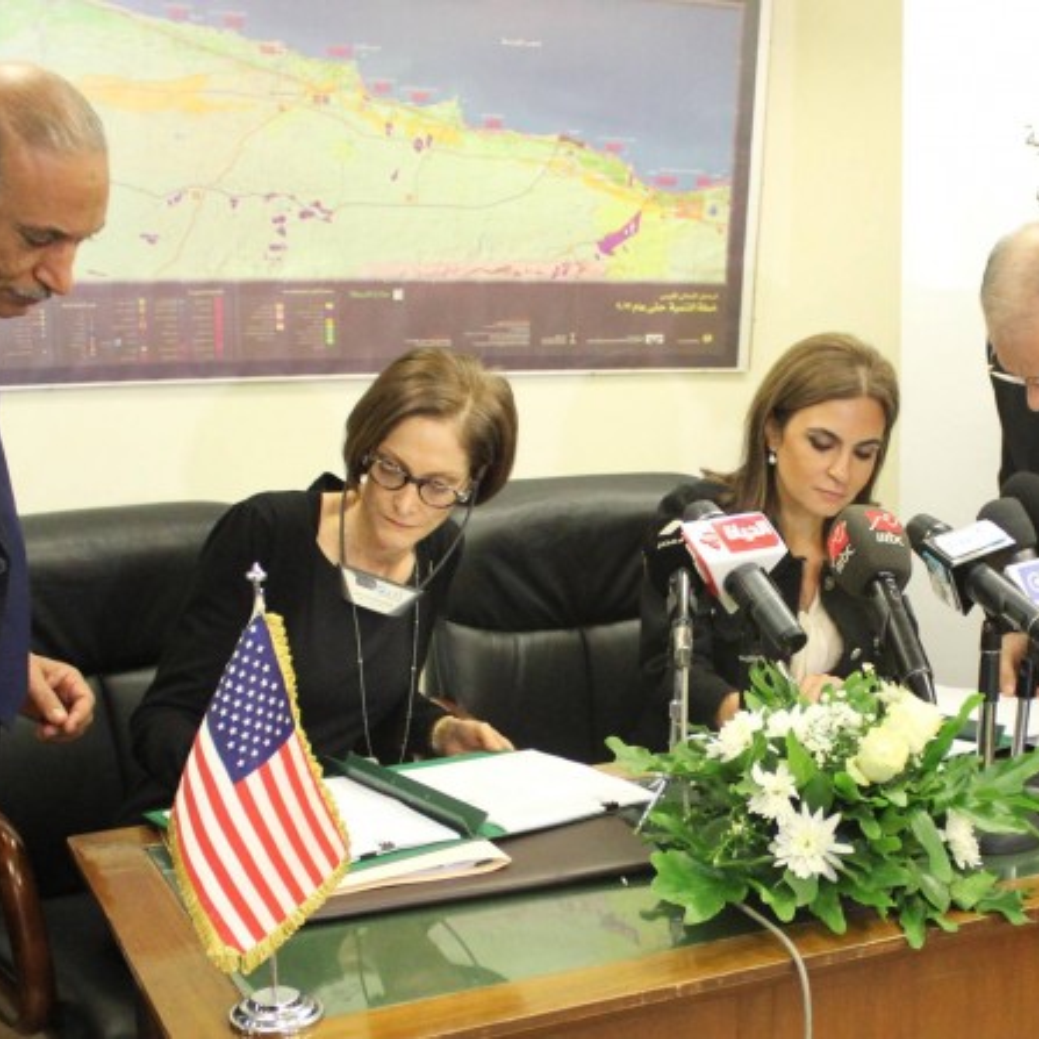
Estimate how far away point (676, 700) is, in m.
1.863
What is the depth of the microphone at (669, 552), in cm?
222.3
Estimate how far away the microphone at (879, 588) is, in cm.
198.5
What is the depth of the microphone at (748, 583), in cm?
184.0
